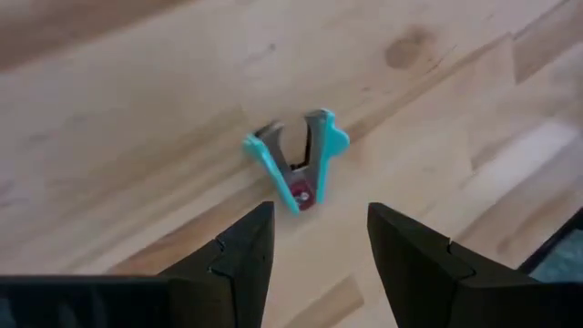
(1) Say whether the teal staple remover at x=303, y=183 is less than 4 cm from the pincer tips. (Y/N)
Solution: N
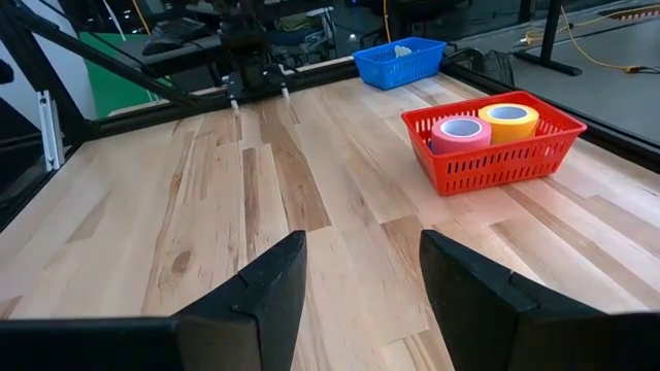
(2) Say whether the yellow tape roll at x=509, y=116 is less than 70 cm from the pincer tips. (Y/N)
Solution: Y
